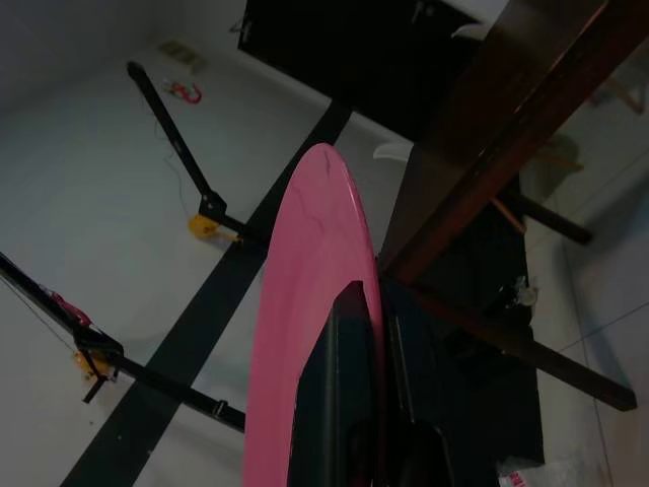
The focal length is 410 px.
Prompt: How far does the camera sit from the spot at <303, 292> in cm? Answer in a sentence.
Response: The depth is 19.3 cm.

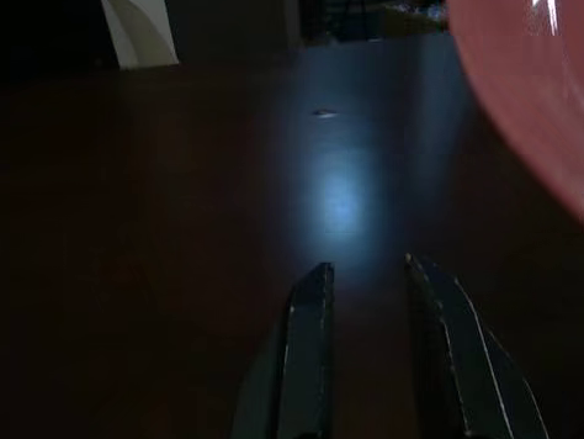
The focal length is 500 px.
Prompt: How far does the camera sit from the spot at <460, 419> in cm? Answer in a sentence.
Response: The depth is 6.6 cm.

